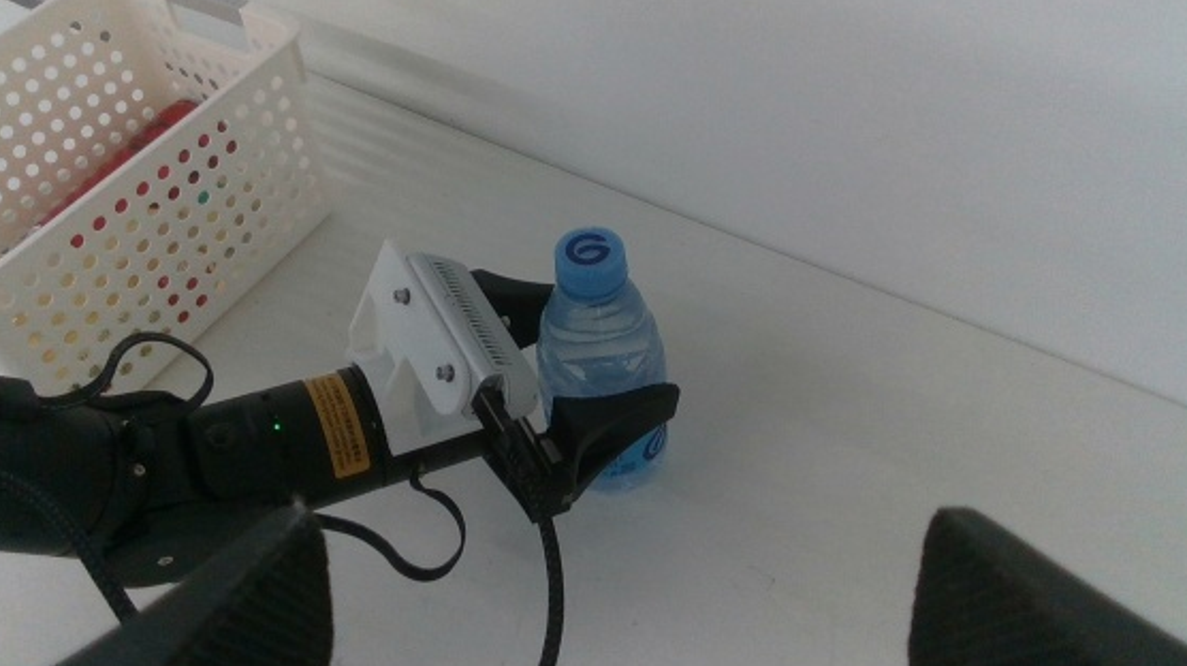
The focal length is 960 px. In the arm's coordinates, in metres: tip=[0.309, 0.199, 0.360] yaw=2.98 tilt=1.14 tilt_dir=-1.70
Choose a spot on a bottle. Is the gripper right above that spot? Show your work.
Bottle: pixel (598, 346)
Spot straight below the gripper: below the picture
Error right in the picture ~ -0.009 m
Error up in the picture ~ 0.243 m
Picture right, in the arm's axes = (cos(yaw), sin(yaw)) = (cos(2.98), sin(2.98)) = (-0.987, 0.161)
Picture up, in the arm's axes = (-sin(yaw), cos(yaw)) = (-0.161, -0.987)
Move = error right * picture right + error up * picture up = -0.009 * (-0.987, 0.161) + 0.243 * (-0.161, -0.987) = (-0.030, -0.241) m
Target = tip + move = (0.309, 0.199) + (-0.030, -0.241) = (0.279, -0.042) m
Length of the move = sqrt((-0.030)**2 + (-0.241)**2) = 0.243 m
Lined up (within 0.02 m)? 0.243 >= 0.02, so no
